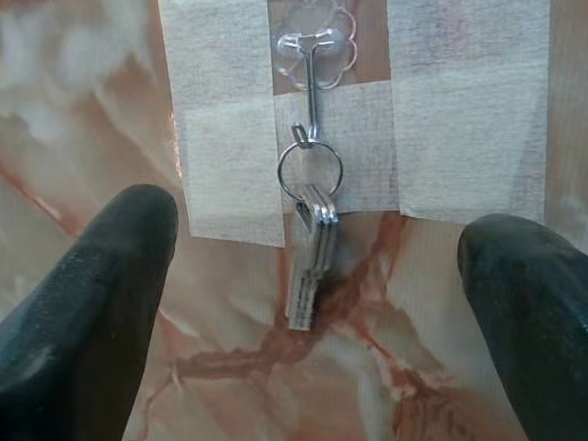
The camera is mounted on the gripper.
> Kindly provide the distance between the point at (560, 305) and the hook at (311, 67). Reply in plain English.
Roughly 84 mm in a straight line.
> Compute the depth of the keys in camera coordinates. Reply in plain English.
About 142 mm from the camera.
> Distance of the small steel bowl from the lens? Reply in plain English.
The camera can't see the small steel bowl from here.
